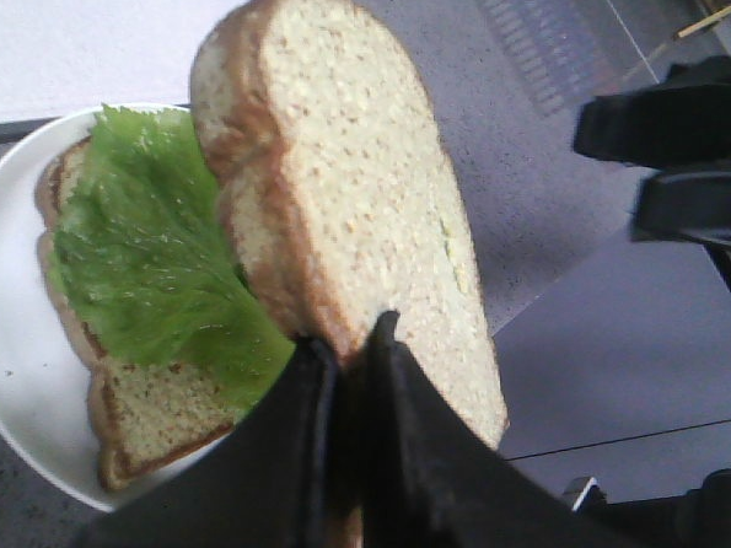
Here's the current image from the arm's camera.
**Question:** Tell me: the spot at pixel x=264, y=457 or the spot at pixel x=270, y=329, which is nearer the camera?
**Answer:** spot at pixel x=264, y=457

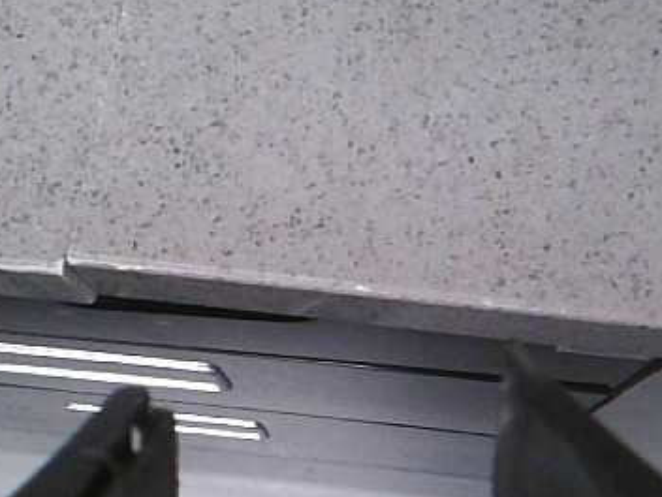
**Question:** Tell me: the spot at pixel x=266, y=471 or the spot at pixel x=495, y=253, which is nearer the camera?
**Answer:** spot at pixel x=495, y=253

